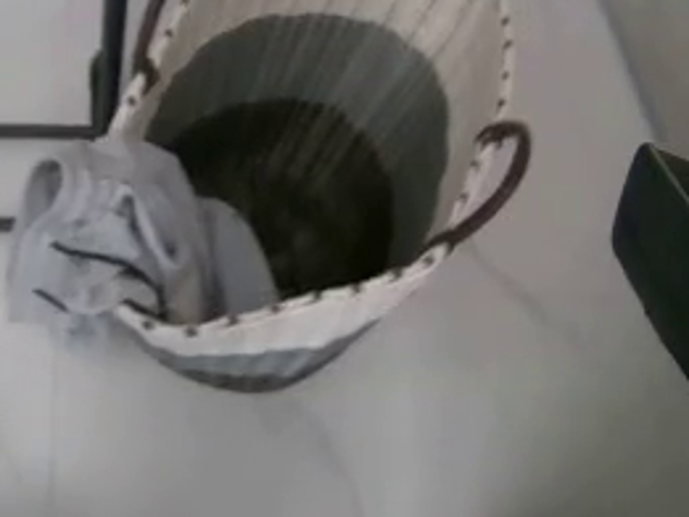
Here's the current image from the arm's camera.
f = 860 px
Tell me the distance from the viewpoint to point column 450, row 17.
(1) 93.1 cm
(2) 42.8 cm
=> 1
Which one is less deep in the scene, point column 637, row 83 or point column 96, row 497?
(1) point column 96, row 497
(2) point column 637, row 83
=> 1
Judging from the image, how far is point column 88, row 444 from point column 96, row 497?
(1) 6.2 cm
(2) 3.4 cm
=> 1
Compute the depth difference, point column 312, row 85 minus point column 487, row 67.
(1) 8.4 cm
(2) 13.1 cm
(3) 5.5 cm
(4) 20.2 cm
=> 4
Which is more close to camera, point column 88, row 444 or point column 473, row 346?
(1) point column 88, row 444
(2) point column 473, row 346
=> 1
